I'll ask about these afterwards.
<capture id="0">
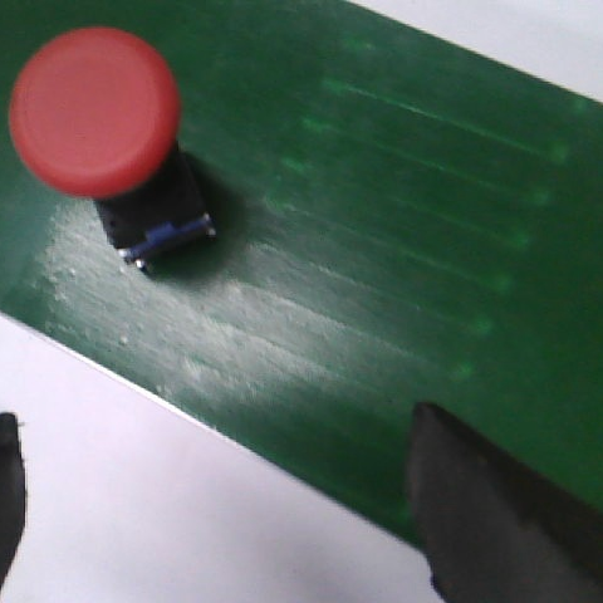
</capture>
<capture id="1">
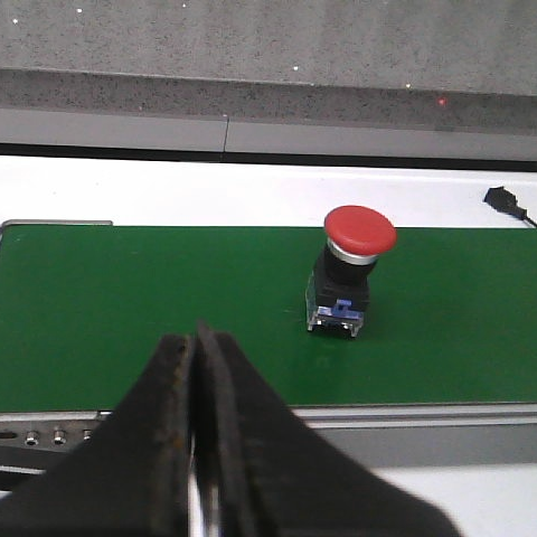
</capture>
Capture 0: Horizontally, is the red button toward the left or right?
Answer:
Left
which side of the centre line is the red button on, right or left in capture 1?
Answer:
Right
